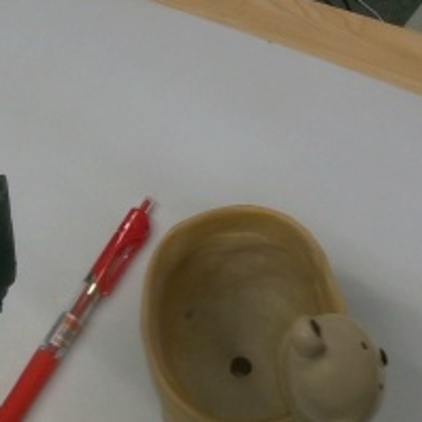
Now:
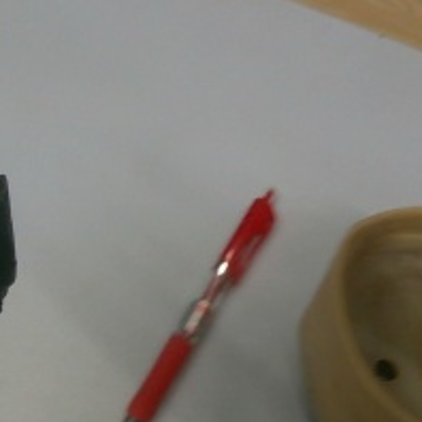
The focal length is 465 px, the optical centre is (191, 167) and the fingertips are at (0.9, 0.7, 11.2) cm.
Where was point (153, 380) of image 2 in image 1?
[17, 396]
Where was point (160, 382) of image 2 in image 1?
[21, 398]
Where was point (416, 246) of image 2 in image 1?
[247, 243]
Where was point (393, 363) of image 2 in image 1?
[248, 359]
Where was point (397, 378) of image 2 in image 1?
[251, 373]
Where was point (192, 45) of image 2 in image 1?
[89, 63]
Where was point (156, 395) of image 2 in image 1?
[19, 412]
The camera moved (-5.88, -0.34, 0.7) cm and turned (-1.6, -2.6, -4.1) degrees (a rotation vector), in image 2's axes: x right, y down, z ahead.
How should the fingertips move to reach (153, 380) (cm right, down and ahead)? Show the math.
Same point in image 1: (17, 396)
Lens distortion: small
Corrected for the turn = (17, 396) rotated by (1.6, 2.6, 4.1) degrees = (28, 365)
Disparity in x = 28 − 153 = -125 px
Pixels from centre = 28 − 191 = -163 px
Depth = (focal length × move right − pixels from centre × move ahead) / disparity = (465 × (-5.88) − (-163) × 0.7) / (-125) = (-2734.2 − (-114.1)) / (-125) = -2620.1 / (-125) = 21.0 cm
Right of the camera = (x − centre x) × depth / focal length = (153 − 191) × 21.0 / 465 = -1.7 cm
Down from the camera = (y − centre y) × depth / focal length = (380 − 167) × 21.0 / 465 = 9.6 cm
From the fingertips = (right, down, depth) − fingertips = (-1.7, 9.6, 21.0) − (0.9, 0.7, 11.2) = (-2.6, 8.9, 9.8) cm
Is that point where the fingertips would close? no
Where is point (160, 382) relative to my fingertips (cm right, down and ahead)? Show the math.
Same point in image 1: (21, 398)
Lens distortion: small
Corrected for the turn = (21, 398) rotated by (1.6, 2.6, 4.1) degrees = (31, 367)
Disparity in x = 31 − 160 = -129 px
Pixels from centre = 31 − 191 = -160 px
Depth = (focal length × move right − pixels from centre × move ahead) / disparity = (465 × (-5.88) − (-160) × 0.7) / (-129) = (-2734.2 − (-112)) / (-129) = -2622.2 / (-129) = 20.3 cm
Right of the camera = (x − centre x) × depth / focal length = (160 − 191) × 20.3 / 465 = -1.4 cm
Down from the camera = (y − centre y) × depth / focal length = (382 − 167) × 20.3 / 465 = 9.4 cm
From the fingertips = (right, down, depth) − fingertips = (-1.4, 9.4, 20.3) − (0.9, 0.7, 11.2) = (-2.3, 8.7, 9.1) cm
Is that point where the fingertips would close? no
